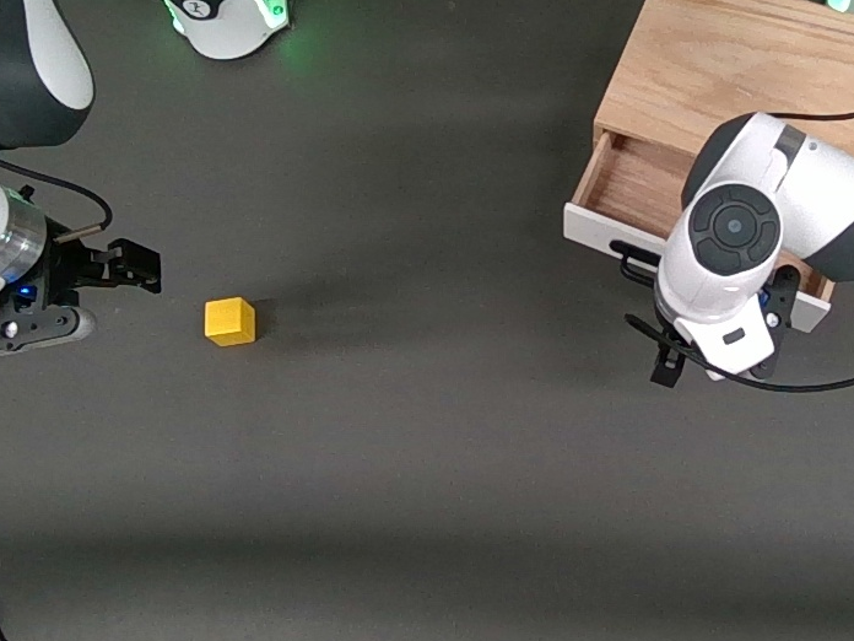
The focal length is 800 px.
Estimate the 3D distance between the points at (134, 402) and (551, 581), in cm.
60.2
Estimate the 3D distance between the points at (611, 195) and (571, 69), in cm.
30.3
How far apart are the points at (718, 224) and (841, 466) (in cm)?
55.2
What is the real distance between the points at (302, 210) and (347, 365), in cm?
24.9
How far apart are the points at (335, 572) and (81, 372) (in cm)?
45.2
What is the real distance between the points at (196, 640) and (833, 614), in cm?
76.6
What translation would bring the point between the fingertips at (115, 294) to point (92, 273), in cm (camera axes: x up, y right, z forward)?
2.1, 2.7, -9.2
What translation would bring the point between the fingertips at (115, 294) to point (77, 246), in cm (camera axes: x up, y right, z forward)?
4.6, 2.5, -11.3
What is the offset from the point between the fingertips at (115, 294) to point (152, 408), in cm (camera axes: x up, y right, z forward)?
-15.5, -6.7, 21.9
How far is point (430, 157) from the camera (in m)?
1.192
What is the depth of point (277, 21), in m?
1.265
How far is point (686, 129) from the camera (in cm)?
94.9
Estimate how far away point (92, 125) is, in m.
1.234
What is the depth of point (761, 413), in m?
1.036
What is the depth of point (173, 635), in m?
0.971
